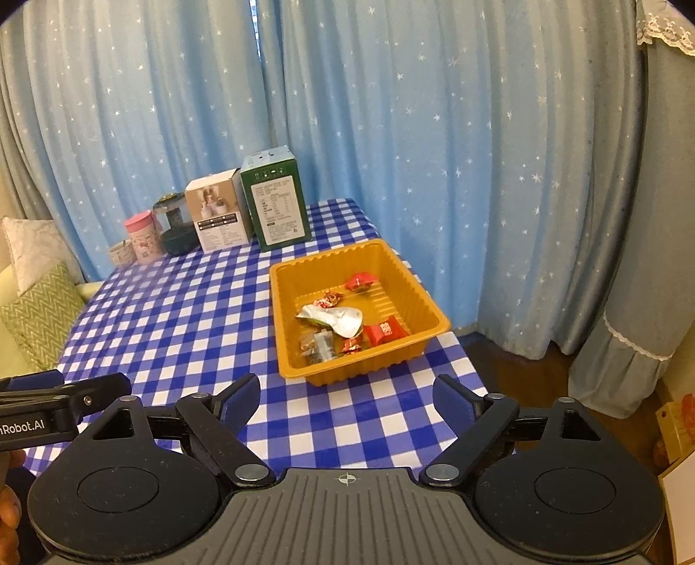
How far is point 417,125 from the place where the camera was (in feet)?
2.781

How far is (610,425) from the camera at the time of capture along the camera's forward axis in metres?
0.929

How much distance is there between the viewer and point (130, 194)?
103.0 cm

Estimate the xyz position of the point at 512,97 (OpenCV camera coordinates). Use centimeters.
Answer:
(48.8, -59.7, 72.8)

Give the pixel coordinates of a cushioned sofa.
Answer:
(38,313)

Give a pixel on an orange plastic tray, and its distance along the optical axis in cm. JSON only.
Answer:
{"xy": [286, 338], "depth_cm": 42.1}

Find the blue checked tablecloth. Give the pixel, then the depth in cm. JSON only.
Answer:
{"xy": [181, 321], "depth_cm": 57.8}

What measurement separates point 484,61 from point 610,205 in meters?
0.641

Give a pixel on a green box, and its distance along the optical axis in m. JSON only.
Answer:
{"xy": [278, 204], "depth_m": 0.693}

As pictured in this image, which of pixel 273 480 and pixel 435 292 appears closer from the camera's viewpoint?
pixel 273 480

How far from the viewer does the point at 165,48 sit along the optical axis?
2.208ft

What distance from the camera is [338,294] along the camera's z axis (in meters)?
0.566

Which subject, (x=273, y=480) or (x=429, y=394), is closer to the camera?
(x=273, y=480)

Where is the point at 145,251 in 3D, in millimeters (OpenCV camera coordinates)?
(-582, -143, 808)

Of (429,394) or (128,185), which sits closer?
(429,394)

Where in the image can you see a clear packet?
[320, 345]

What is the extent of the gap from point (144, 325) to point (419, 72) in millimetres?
951

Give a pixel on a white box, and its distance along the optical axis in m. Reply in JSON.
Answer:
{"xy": [219, 212], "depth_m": 0.752}

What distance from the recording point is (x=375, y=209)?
3.429 feet

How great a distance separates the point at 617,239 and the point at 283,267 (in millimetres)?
1131

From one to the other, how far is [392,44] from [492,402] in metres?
0.963

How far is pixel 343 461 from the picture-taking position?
0.329 m

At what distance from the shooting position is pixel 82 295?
1174 mm
